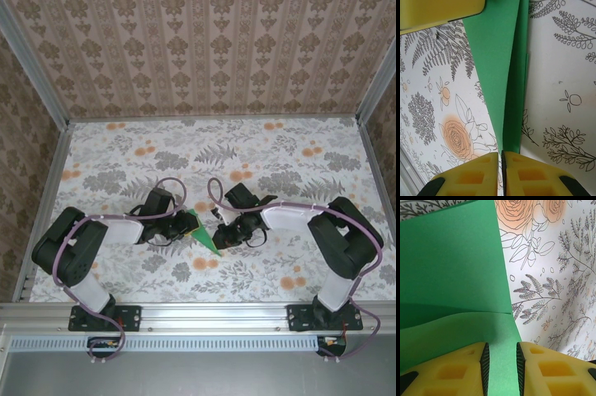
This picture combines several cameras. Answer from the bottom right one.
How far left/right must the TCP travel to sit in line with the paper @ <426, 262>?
1.1 inches to the left

